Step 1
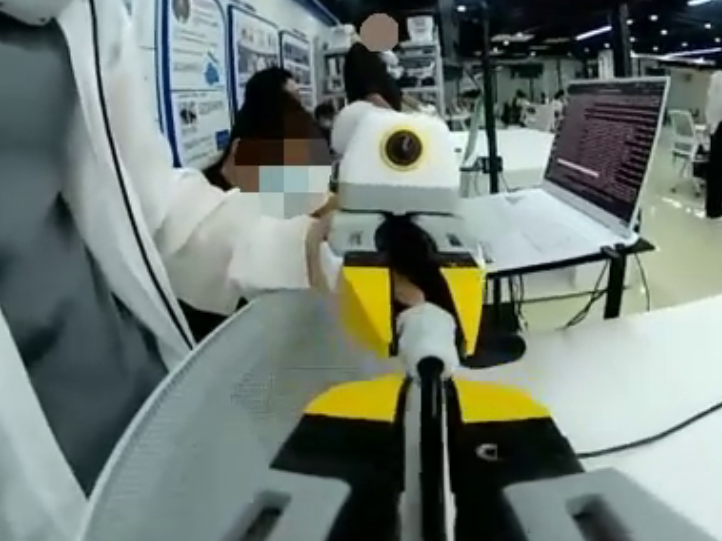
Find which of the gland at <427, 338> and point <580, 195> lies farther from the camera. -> point <580, 195>
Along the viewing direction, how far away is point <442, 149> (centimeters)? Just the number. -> 23.5
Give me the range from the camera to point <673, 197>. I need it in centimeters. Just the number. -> 323.2
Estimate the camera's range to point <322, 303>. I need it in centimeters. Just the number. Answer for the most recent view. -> 37.3
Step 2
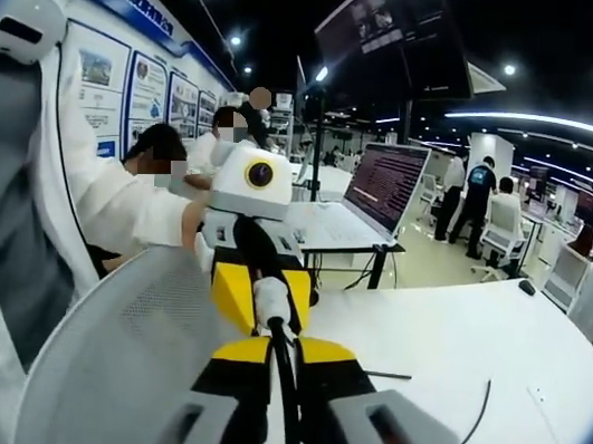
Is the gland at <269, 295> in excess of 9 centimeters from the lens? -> yes
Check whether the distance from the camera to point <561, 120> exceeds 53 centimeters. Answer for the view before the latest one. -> yes
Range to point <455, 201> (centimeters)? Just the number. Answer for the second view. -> 308.2
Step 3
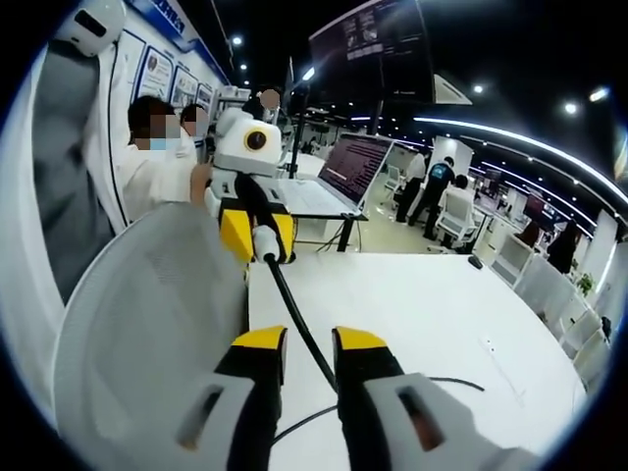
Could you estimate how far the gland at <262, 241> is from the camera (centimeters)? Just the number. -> 16.7
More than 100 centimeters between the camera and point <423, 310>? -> no
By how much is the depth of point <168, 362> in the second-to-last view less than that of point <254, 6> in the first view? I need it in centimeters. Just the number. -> 219.4
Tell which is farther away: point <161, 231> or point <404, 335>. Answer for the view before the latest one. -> point <404, 335>
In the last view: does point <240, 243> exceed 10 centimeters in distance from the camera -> yes
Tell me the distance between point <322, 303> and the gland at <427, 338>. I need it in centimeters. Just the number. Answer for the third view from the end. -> 25.0
